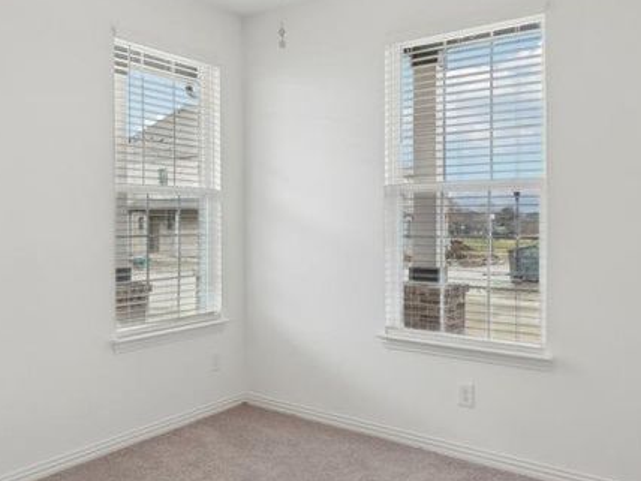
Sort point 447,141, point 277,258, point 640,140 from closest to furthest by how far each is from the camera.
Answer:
point 640,140 < point 447,141 < point 277,258

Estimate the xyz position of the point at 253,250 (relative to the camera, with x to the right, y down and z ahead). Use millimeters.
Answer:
(-443, 63, 4127)

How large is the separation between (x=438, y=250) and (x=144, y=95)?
1.81m

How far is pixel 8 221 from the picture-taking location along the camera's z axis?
280 cm

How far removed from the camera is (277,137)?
3.98 m

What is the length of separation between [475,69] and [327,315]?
1593 millimetres

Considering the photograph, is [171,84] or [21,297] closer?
[21,297]

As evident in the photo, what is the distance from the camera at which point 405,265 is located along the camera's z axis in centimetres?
359

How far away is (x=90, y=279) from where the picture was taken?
10.5 feet

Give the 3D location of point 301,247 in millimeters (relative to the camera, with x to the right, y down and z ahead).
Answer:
(-128, 40, 3922)

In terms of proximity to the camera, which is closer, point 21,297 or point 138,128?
point 21,297

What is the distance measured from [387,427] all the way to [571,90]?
197 centimetres

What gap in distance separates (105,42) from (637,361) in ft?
9.59

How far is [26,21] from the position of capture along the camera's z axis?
284 centimetres

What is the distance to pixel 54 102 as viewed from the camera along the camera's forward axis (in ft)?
9.78

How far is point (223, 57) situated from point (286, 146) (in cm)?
70

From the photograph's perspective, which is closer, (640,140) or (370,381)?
(640,140)

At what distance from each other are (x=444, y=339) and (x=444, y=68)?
1.41 m

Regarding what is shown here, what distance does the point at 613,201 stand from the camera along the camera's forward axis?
2940 millimetres

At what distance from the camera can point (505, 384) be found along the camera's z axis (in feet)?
10.6

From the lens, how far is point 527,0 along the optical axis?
3.10 m

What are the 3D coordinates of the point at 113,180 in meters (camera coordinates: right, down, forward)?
(-1.10, -0.32, 3.27)

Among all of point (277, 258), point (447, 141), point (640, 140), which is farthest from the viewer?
point (277, 258)
